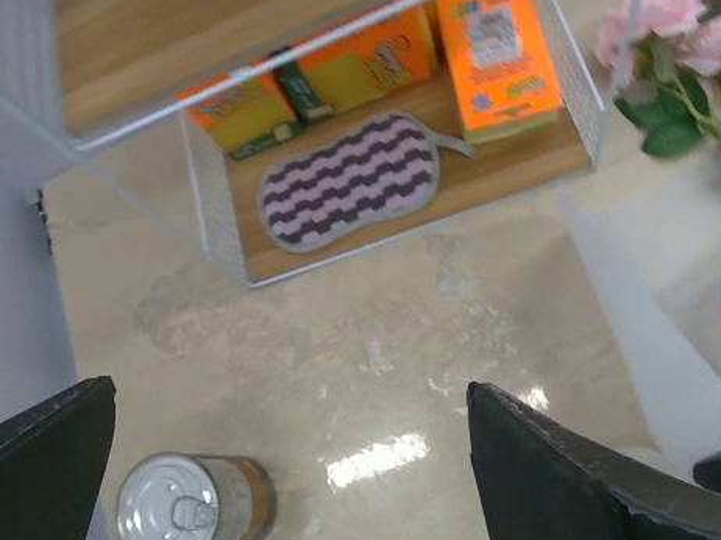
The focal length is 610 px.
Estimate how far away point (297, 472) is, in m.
0.480
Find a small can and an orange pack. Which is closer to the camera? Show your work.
Small can: at (189, 509), depth ~ 38.7 cm
Orange pack: at (497, 52), depth ~ 45.8 cm
Comparison: 38.7 < 45.8
Closer: small can
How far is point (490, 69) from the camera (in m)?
0.455
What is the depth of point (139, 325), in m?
0.558
